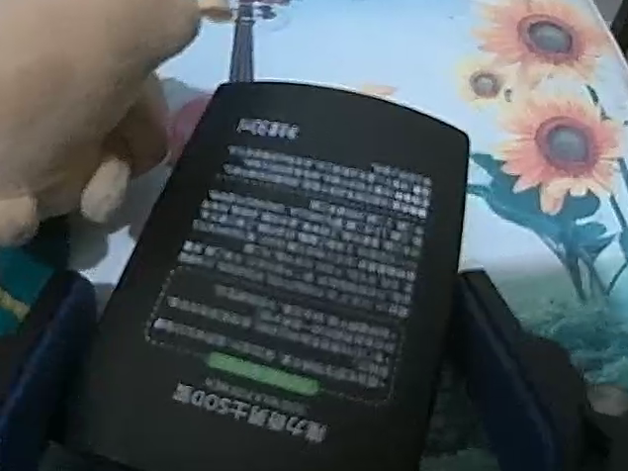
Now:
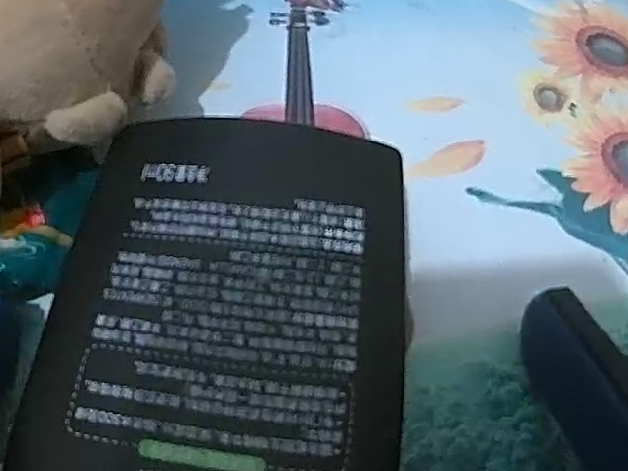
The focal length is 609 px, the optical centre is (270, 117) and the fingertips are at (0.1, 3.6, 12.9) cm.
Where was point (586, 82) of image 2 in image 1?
[525, 69]
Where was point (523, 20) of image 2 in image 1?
[463, 9]
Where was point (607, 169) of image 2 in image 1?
[540, 152]
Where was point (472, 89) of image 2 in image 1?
[407, 76]
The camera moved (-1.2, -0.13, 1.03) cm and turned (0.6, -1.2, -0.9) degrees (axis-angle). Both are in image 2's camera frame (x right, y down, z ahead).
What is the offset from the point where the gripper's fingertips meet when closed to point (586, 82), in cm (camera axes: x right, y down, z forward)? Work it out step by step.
In image 1: (525, 69)
Lens distortion: too large to triangulate
Estimated depth ≈ 16.3 cm
Right of the camera ≈ 9.4 cm
Down from the camera ≈ -1.0 cm
Offset = (right, down, depth) − fingertips = (9.4, -1.0, 16.3) − (0.1, 3.6, 12.9) = (9.3, -4.6, 3.4) cm
Would closing now pinch that exact spot? no
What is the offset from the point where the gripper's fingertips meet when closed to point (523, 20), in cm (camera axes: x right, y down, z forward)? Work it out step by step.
In image 1: (463, 9)
Lens distortion: too large to triangulate
Estimated depth ≈ 18.3 cm
Right of the camera ≈ 8.2 cm
Down from the camera ≈ -3.2 cm
Offset = (right, down, depth) − fingertips = (8.2, -3.2, 18.3) − (0.1, 3.6, 12.9) = (8.1, -6.8, 5.4) cm
Would closing now pinch that exact spot? no
